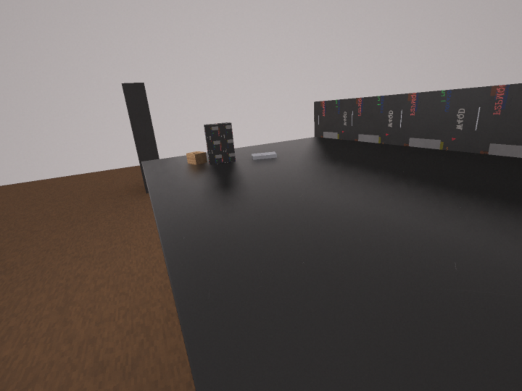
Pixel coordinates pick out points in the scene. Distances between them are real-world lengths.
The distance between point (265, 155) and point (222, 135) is 19.6 cm.
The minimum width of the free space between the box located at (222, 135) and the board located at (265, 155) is 7.3 cm.
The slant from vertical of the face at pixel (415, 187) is 90°.
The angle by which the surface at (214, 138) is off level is 90°.
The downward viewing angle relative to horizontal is 18°.
